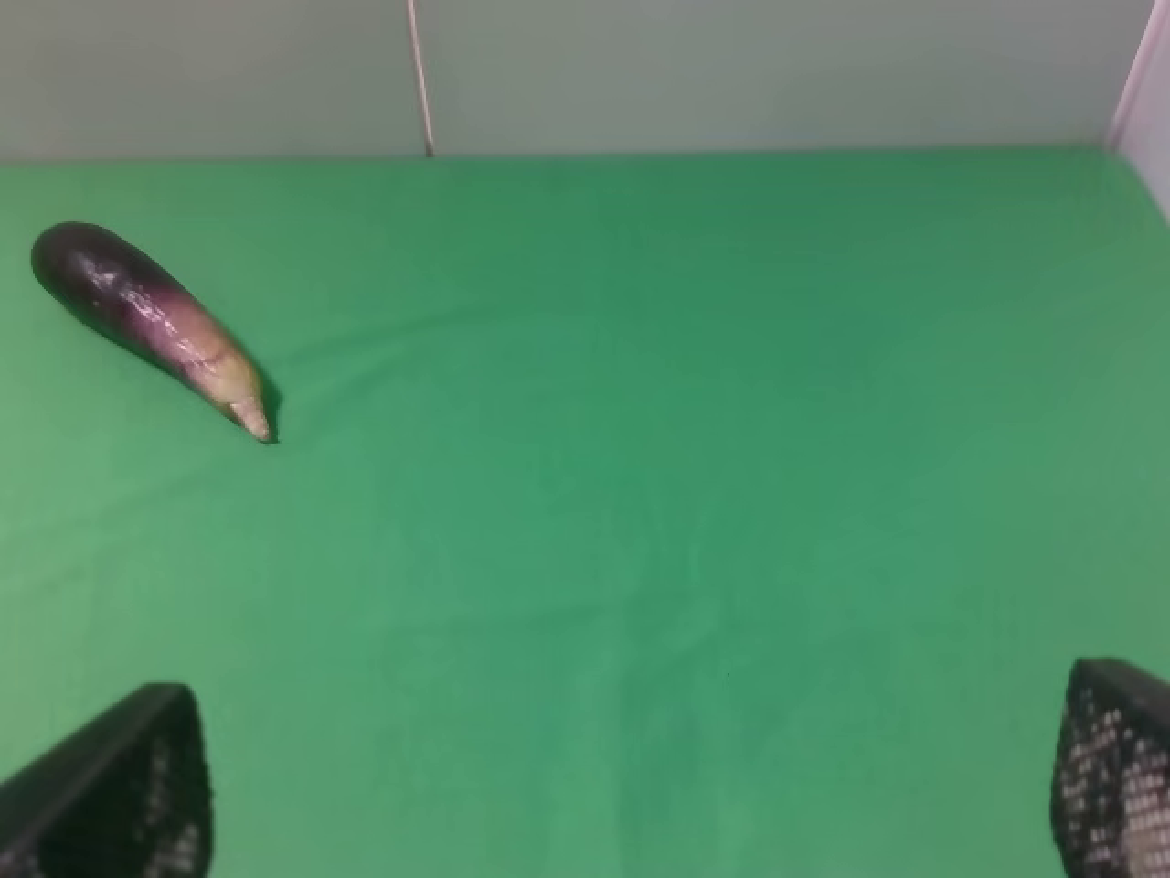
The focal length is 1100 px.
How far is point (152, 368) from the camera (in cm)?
54.9
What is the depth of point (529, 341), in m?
0.561
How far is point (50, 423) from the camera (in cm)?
52.3
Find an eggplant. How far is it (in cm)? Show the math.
Position in the image: (152, 341)
Endpoints: (142, 357), (188, 291)
Size in the image = sqrt((188 - 142)**2 + (357 - 291)**2) = 80 px
True size ~ 3.8 cm
Depth = focal length * true size / size in the image = 1100 * 3.8 / 80 = 52.2 cm
